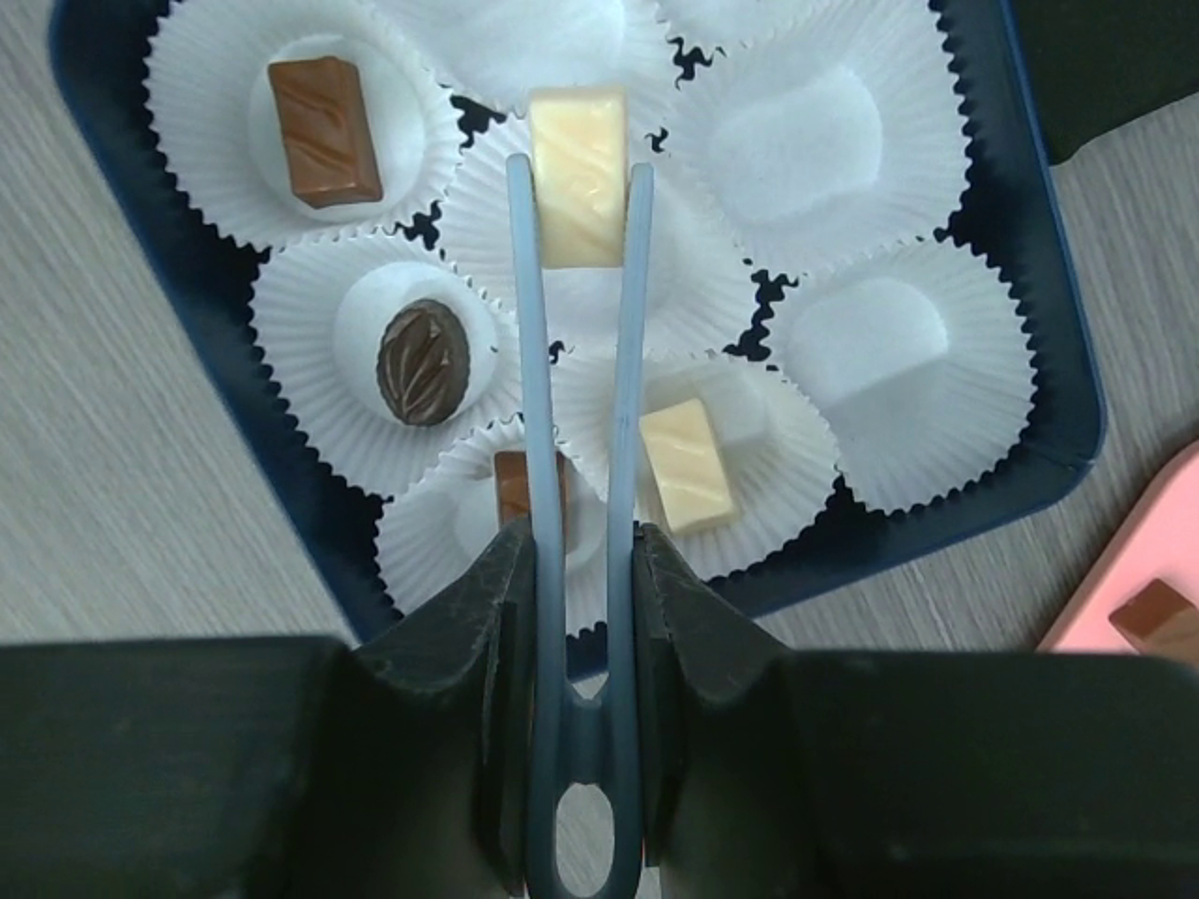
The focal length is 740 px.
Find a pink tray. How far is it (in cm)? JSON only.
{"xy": [1154, 544], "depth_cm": 22.7}
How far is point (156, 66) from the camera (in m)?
0.17
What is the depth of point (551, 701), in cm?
10.7
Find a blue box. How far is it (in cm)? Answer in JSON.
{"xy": [1008, 220], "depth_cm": 17.2}
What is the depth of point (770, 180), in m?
0.19
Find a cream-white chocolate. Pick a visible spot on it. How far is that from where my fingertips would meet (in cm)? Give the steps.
Where the fingertips would meet: pixel (588, 537), depth ≈ 14.9 cm
Cream-white chocolate: pixel (576, 122), depth ≈ 14.2 cm
Ahead = object depth - fingertip depth = 14.2 - 14.9 = -0.7 cm
Right of the fingertips ≈ -0.2 cm
Down from the fingertips ≈ -8.1 cm
Straight-line distance = √(ahead² + right² + down²) = √((-0.7)² + (-0.2)² + (-8.1)²) = 8.1 cm
